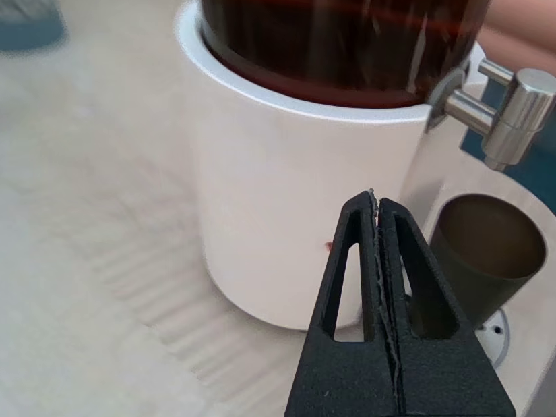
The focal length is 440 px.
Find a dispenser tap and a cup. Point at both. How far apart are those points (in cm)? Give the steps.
Dispenser tap: at (509, 125), depth ≈ 24.4 cm
Cup: at (488, 245), depth ≈ 33.9 cm
Gap across the image ≈ 7.4 cm
Depth gap = 33.9 − 24.4 = 9.5 cm
Total distance = √(gap across the image² + depth gap²) = √(7.4² + 9.5²) = 12.0 cm
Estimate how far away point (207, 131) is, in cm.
27.9
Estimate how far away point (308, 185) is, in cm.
27.2
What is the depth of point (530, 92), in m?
0.229
